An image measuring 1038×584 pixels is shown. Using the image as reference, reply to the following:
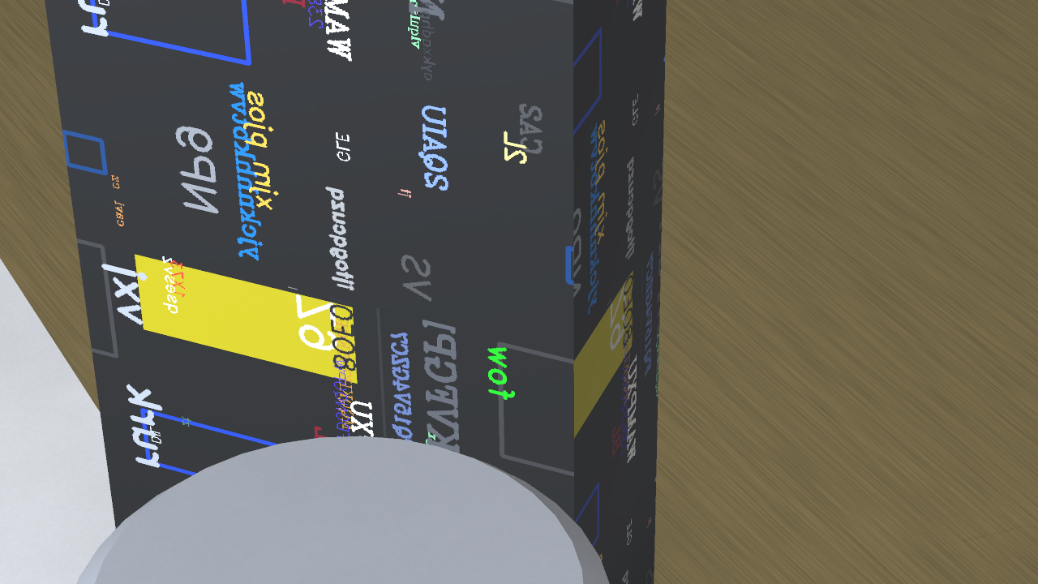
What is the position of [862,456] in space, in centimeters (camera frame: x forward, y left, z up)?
(55.9, -7.0, -3.3)

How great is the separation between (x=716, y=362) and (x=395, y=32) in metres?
0.183

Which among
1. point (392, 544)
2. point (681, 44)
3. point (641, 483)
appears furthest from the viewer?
point (681, 44)

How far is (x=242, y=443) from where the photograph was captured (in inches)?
19.12

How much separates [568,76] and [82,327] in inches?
8.49

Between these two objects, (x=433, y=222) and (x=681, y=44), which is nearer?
(x=433, y=222)

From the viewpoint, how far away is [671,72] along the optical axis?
2.224 ft

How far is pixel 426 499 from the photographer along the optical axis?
381 millimetres

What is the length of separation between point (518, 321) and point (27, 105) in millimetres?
261

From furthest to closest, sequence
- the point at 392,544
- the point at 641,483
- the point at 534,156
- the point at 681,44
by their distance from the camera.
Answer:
the point at 681,44 → the point at 641,483 → the point at 534,156 → the point at 392,544

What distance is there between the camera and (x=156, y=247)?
467 millimetres

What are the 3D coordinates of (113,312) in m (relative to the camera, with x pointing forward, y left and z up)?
(0.480, 0.071, -0.004)

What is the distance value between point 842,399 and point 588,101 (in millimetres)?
171

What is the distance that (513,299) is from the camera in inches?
17.38

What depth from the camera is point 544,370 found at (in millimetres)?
447

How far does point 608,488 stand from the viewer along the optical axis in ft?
1.574

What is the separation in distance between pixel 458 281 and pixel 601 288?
0.94 inches

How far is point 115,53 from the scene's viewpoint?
0.445 metres

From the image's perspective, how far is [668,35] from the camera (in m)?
0.692

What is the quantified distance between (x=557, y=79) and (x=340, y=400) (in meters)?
0.085

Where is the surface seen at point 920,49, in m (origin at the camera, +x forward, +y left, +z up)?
(0.685, -0.100, 0.061)

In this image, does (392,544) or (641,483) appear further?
(641,483)

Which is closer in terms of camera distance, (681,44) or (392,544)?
(392,544)
